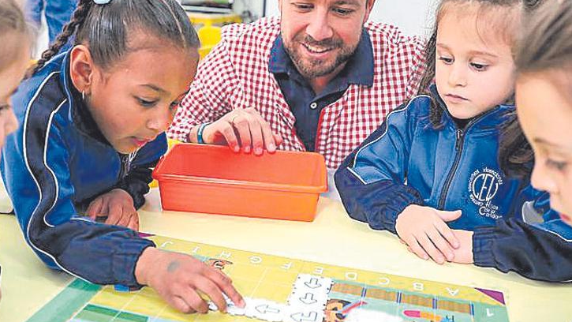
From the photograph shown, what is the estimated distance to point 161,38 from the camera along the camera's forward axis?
0.97 m

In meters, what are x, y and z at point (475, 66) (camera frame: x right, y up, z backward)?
(0.31, 0.15, -1.08)

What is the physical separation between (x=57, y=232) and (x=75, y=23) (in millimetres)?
368

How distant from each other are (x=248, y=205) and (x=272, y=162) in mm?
171

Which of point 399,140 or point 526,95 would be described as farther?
point 399,140

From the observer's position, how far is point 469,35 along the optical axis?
1.07 meters

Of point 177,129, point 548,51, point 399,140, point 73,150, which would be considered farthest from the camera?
point 177,129

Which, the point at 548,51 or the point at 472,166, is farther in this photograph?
the point at 472,166

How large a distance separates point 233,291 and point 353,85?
2.89 feet

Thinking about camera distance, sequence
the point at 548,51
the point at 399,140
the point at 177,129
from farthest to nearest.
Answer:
the point at 177,129
the point at 399,140
the point at 548,51

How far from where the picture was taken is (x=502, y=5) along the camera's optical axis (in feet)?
3.51

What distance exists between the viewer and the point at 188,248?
3.17ft

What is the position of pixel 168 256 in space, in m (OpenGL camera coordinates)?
(-0.16, -0.13, -0.84)

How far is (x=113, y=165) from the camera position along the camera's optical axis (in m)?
1.08

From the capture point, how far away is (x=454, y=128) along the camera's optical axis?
1151mm

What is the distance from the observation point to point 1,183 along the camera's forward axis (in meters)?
1.11

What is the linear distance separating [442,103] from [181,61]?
1.55 feet

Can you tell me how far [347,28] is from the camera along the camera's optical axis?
1.45 metres

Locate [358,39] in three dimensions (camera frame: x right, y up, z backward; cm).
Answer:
(17, 28, -151)

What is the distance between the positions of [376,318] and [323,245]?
18.5 inches

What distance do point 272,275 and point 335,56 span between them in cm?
74

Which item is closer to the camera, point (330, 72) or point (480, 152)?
point (480, 152)

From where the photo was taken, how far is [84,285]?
2.75ft
